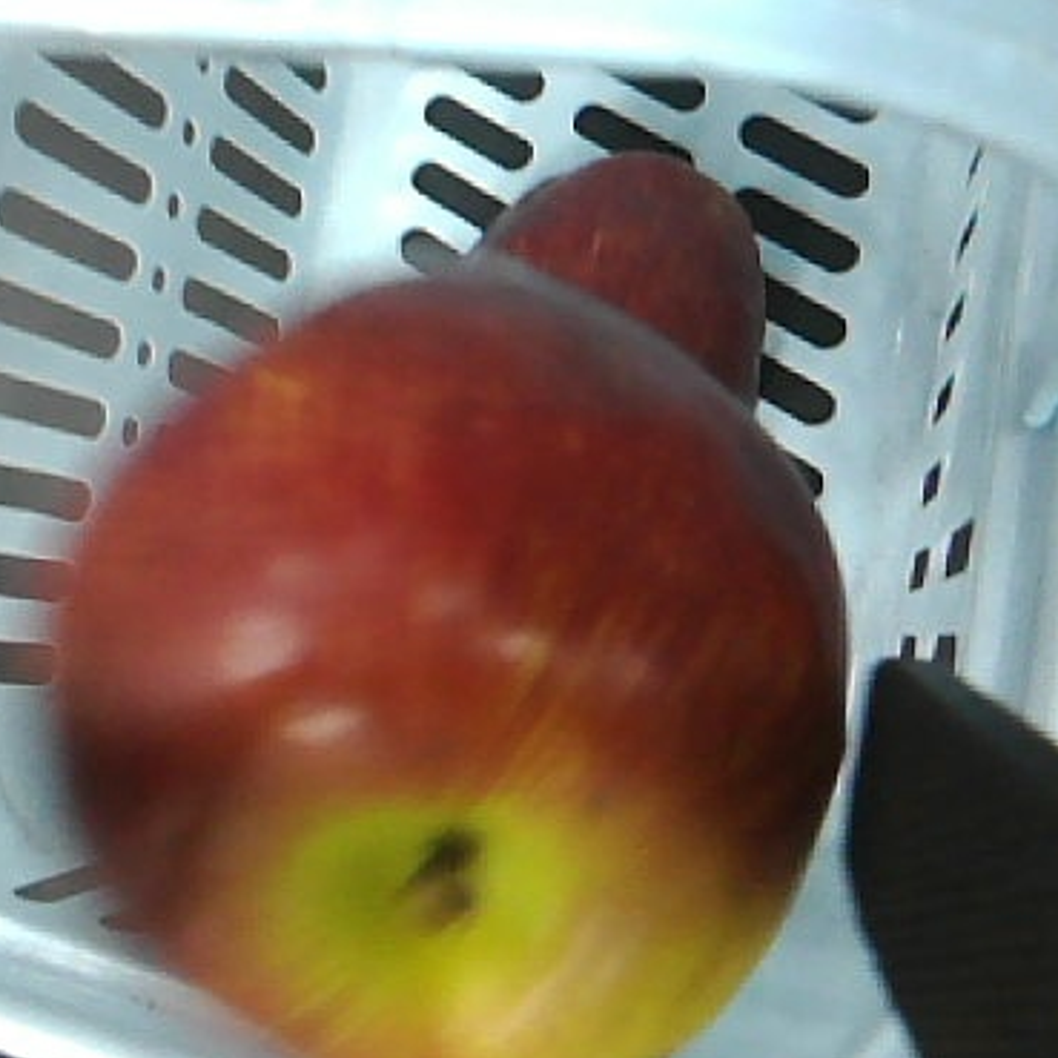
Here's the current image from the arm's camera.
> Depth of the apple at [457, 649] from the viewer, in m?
0.104 m or so.
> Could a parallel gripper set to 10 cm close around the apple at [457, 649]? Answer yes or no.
yes
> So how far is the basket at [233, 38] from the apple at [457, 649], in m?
0.051 m
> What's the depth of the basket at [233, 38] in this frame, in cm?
Approximately 11.4 cm.
